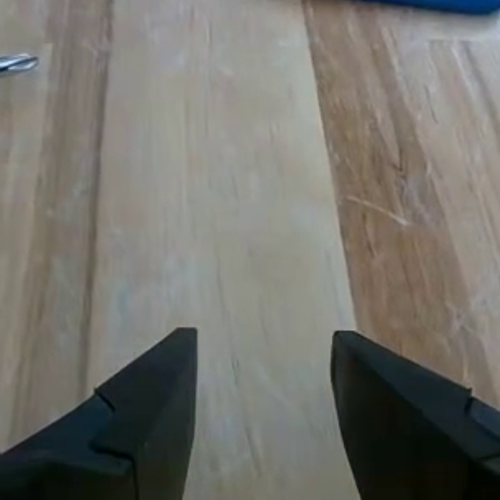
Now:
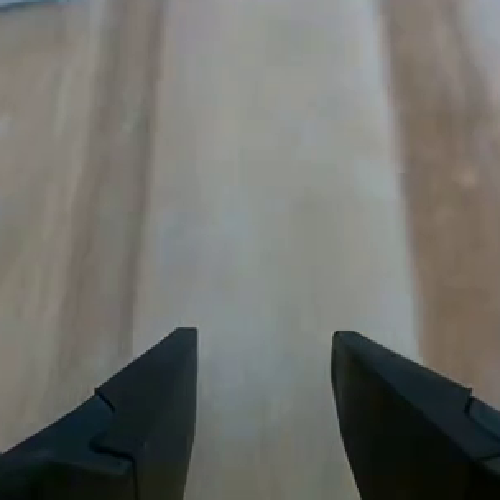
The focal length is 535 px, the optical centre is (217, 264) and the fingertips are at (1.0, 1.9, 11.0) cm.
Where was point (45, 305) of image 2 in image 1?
[0, 373]
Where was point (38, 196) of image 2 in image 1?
out of view
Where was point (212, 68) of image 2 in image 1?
[156, 129]
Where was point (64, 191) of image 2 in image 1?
[16, 258]
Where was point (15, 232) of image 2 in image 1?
out of view
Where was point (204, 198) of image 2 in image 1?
[154, 256]
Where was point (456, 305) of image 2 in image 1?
[398, 343]
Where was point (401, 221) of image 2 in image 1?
[343, 265]
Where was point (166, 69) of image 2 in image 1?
[110, 134]
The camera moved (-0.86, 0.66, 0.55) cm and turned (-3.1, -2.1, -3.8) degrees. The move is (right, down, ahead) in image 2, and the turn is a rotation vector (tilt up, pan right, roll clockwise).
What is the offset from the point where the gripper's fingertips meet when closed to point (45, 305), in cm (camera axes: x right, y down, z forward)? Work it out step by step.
Match in image 1: (0, 373)
Lens distortion: small
Without the rotation = (0, 373) rotated by (3.1, 2.1, 3.8) degrees = (19, 328)
Disparity in x = 19 - 45 = -26 px
Pixels from centre = 19 - 217 = -198 px
Depth = (focal length · move right - pixels from centre · move ahead) / disparity = (535 · (-0.86) - (-198) · 0.55) / (-26) = (-460.1 - (-108.9)) / (-26) = -351.2 / (-26) = 13.5 cm
Right of the camera = (x - centre x) · depth / focal length = (45 - 217) · 13.5 / 535 = -4.3 cm
Down from the camera = (y - centre y) · depth / focal length = (305 - 264) · 13.5 / 535 = 1.0 cm
From the fingertips = (right, down, depth) - fingertips = (-4.3, 1.0, 13.5) - (1.0, 1.9, 11.0) = (-5.3, -0.9, 2.5) cm
Between the fingers? no
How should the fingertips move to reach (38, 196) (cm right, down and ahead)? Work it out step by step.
Match in image 1: out of view, so can't triangulate
Depth by eye ≈ 14.1 cm
Right of the camera = (x - centre x) · depth / focal length = (38 - 217) · 14.1 / 535 = -4.7 cm
Down from the camera = (y - centre y) · depth / focal length = (196 - 264) · 14.1 / 535 = -1.8 cm
From the fingertips = (right, down, depth) - fingertips = (-4.7, -1.8, 14.1) - (1.0, 1.9, 11.0) = (-5.7, -3.7, 3.1) cm
Between the fingers? no
